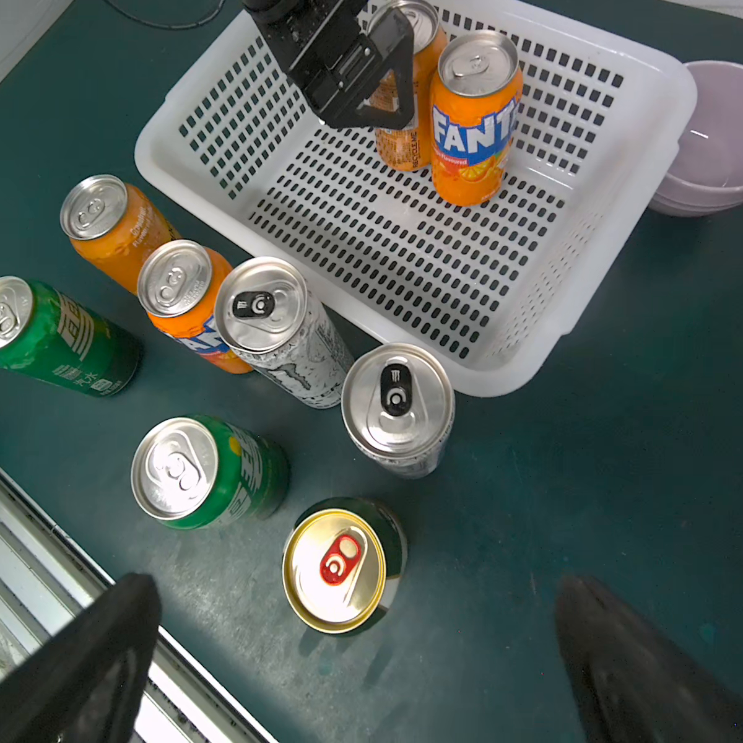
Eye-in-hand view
Prompt: If the fingertips moved straight toward the green Sprite can at column 33, row 331 and could travel 500 millimeters, would they reach it? Write 1 for yes and 0 for no.
Response: 1

Prompt: is the white perforated basket at column 478, row 282 left of my fingertips? Write 1 for yes and 0 for no.
Response: 0

Prompt: Given a maximum fingertip travel of 800 millimeters, is the orange Fanta can at column 478, row 81 within reach of the gripper? Write 1 for yes and 0 for no.
Response: 1

